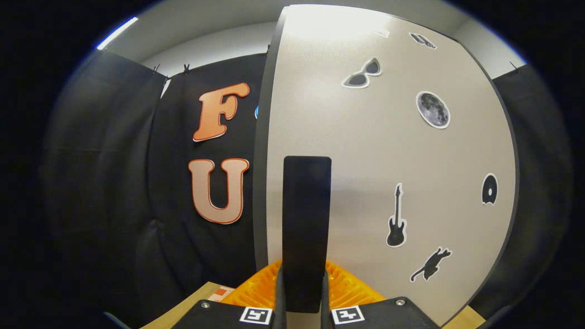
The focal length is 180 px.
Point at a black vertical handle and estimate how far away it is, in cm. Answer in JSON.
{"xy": [308, 169], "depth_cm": 11.2}
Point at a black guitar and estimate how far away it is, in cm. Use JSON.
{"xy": [397, 224], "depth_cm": 14.0}
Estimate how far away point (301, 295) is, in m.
0.113
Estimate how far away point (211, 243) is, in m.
0.693
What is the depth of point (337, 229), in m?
0.145
